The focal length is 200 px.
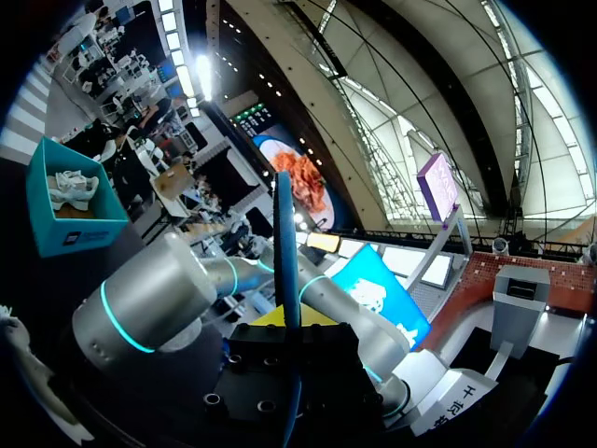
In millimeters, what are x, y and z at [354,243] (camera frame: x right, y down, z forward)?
(1596, 396, 5315)

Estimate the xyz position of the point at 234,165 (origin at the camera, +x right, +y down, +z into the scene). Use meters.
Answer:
(-1.973, -2.015, 5.863)

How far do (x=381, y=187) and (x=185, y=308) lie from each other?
6.434 meters

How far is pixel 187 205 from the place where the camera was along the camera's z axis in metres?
3.314

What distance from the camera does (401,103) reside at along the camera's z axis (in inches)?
146.86

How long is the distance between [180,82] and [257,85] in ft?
9.216

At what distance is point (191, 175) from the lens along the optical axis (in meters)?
1.789

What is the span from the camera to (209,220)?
3748mm

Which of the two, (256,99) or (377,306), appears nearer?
(377,306)

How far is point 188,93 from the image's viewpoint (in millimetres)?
4805

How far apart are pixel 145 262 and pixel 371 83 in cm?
593.1

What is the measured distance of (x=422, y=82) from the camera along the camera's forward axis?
112.61 inches

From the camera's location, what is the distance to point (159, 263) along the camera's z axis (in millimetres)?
150

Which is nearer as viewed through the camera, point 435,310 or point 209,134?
point 435,310

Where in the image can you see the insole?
(286, 261)

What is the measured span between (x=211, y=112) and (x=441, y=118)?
7014 millimetres

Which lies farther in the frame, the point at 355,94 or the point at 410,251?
the point at 355,94

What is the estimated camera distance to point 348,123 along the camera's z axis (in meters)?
5.588
